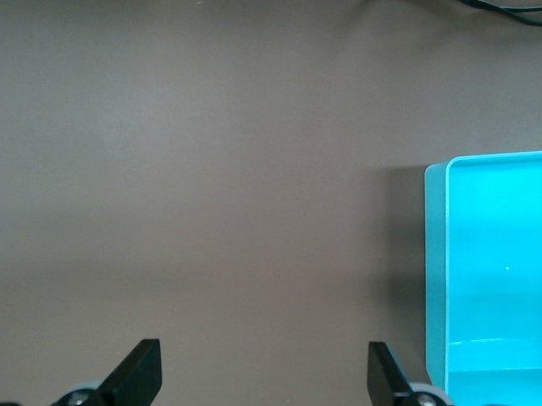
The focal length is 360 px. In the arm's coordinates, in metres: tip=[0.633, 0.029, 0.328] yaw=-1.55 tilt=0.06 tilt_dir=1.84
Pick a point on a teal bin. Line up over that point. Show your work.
Teal bin: pixel (437, 274)
Where the gripper would land: (294, 232)
Error right in the image ≈ 0.175 m
Error up in the image ≈ -0.043 m
Image right, in the arm's axes = (cos(yaw), sin(yaw)) = (cos(-1.55), sin(-1.55)) = (0.021, -1.000)
Image up, in the arm's axes = (-sin(yaw), cos(yaw)) = (1.000, 0.021)
Move = error right * image right + error up * image up = 0.175 * (0.021, -1.000) + (-0.043) * (1.000, 0.021) = (-0.039, -0.176) m
Goal = tip + move = (0.633, 0.029) + (-0.039, -0.176) = (0.594, -0.147) m
Length of the move = sqrt((-0.039)^2 + (-0.176)^2) = 0.180 m
Lined up to begin with (within 0.02 m)? 0.180 >= 0.02, so no
